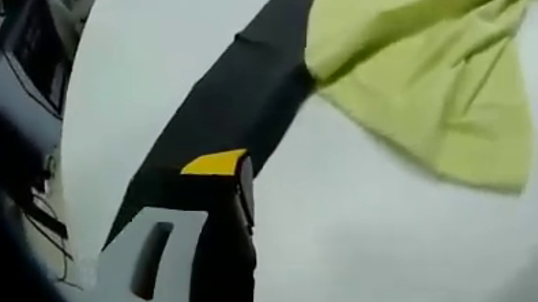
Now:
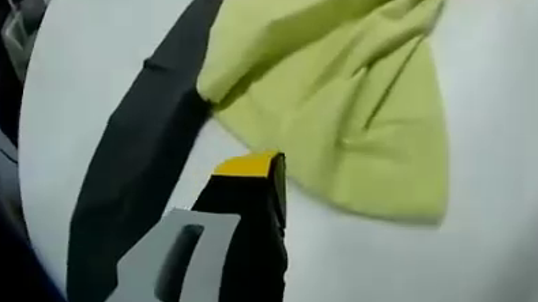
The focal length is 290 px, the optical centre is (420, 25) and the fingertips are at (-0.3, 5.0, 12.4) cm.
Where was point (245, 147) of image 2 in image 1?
[352, 122]
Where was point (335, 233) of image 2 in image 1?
[434, 198]
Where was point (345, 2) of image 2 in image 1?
[445, 0]
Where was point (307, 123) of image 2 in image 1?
[414, 103]
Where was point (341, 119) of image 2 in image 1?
[445, 102]
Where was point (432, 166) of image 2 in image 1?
[518, 146]
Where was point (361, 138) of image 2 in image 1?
[461, 118]
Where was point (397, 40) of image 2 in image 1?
[490, 38]
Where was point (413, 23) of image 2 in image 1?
[503, 25]
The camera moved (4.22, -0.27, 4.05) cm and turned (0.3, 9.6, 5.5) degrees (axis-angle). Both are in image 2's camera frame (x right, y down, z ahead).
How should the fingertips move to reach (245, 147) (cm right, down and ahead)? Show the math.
Same point in image 1: (352, 122)
Lens distortion: too large to triangulate
Depth ≈ 16.9 cm
Right of the camera ≈ -12.7 cm
Down from the camera ≈ 8.9 cm
From the fingertips = (right, down, depth) - fingertips = (-12.7, 8.9, 16.9) - (-0.3, 5.0, 12.4) = (-12.4, 3.9, 4.5) cm
Is that point where the fingertips would close? no
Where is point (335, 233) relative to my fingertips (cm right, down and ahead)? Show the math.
Same point in image 1: (434, 198)
Lens distortion: too large to triangulate
Depth ≈ 13.5 cm
Right of the camera ≈ -5.1 cm
Down from the camera ≈ 12.5 cm
From the fingertips = (right, down, depth) - fingertips = (-5.1, 12.5, 13.5) - (-0.3, 5.0, 12.4) = (-4.8, 7.5, 1.1) cm
Is that point where the fingertips would close? no
